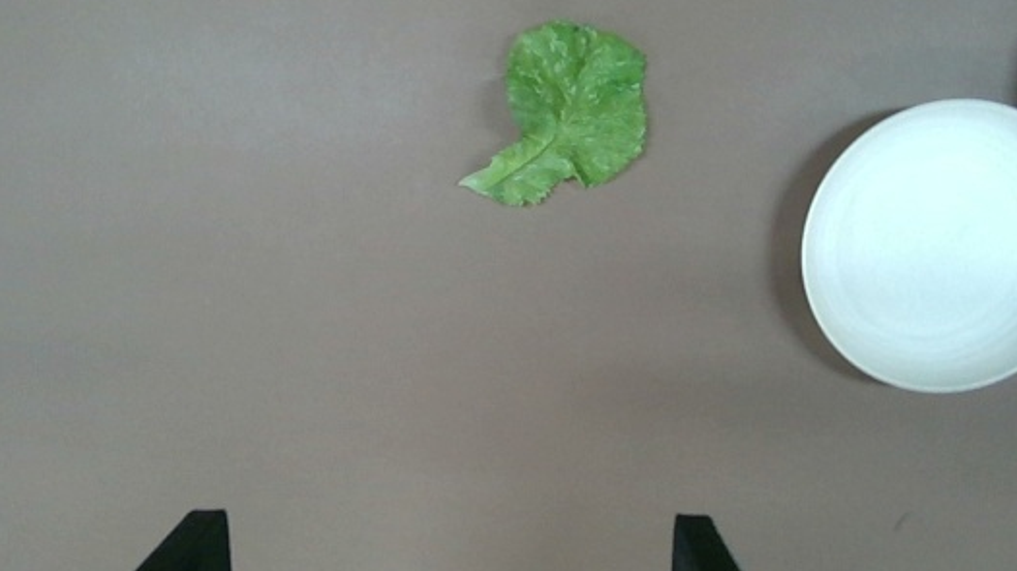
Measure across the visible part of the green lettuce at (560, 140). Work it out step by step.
Physical span: about 14.1 cm
Opposite edges: (537, 201), (602, 32)
Span in pixels = sqrt((602 - 537)^2 + (201 - 32)^2) = 181 px
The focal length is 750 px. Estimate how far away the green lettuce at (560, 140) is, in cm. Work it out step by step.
Distance from the camera = focal length * physical span / span in pixels = 750 * 14.1 / 181 = 58.4 cm
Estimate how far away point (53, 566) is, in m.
0.678
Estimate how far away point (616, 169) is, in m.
0.597
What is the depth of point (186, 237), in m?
0.628
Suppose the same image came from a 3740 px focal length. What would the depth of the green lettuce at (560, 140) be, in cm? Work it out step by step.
Distance from the camera = focal length * physical span / span in pixels = 3740 * 14.1 / 181 = 291.3 cm
